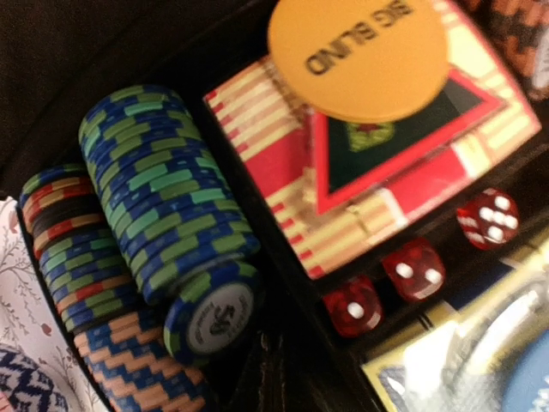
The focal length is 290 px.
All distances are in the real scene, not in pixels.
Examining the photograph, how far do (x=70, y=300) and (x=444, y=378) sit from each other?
0.122m

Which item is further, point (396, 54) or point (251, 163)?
point (251, 163)

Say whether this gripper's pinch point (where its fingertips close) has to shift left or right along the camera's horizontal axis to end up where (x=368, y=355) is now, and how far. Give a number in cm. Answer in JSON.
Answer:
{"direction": "right", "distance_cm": 2.9}

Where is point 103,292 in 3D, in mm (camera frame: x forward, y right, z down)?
(79, -53, 29)

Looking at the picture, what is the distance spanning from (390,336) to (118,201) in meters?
0.089

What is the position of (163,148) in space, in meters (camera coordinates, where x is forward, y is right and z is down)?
(0.074, -0.029, -0.014)

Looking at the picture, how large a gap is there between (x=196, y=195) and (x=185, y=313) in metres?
0.033

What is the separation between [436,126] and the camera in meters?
0.064

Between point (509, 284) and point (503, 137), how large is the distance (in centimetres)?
4.5

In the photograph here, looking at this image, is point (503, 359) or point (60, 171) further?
point (60, 171)

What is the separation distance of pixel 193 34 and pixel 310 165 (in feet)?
0.169

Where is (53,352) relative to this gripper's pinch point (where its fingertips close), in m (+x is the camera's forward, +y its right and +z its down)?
(0.043, -0.143, 0.047)

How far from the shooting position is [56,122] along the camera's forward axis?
8.1 centimetres

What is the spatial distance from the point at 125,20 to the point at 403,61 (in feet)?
0.269

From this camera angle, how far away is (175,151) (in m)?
0.075

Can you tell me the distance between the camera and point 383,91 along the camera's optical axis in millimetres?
63

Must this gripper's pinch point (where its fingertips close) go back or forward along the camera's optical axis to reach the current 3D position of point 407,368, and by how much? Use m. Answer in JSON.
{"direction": "back", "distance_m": 0.020}

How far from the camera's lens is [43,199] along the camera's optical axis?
0.080 m

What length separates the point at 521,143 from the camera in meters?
0.067

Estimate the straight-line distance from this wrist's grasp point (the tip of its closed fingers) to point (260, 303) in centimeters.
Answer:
1.8

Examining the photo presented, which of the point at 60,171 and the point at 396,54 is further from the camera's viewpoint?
the point at 60,171

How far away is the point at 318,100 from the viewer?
66 mm

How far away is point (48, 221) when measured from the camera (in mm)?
79

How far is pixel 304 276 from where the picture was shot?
0.269 ft

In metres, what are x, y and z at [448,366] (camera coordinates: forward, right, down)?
(0.069, 0.055, 0.051)
